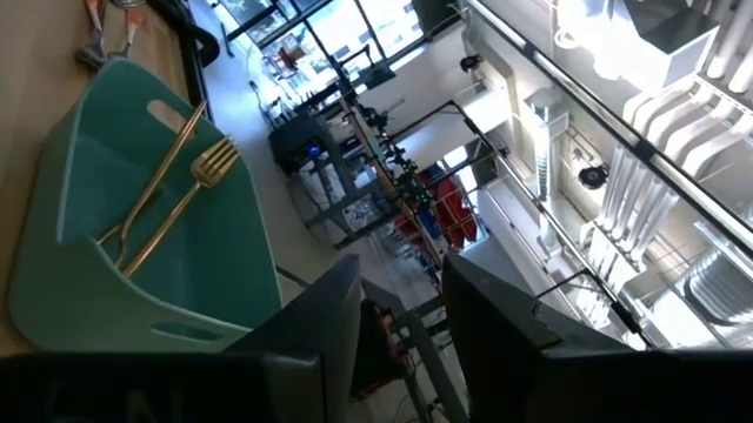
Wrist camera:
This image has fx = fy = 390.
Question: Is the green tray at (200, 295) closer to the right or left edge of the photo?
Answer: left

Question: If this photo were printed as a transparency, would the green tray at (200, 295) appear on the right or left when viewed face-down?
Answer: right

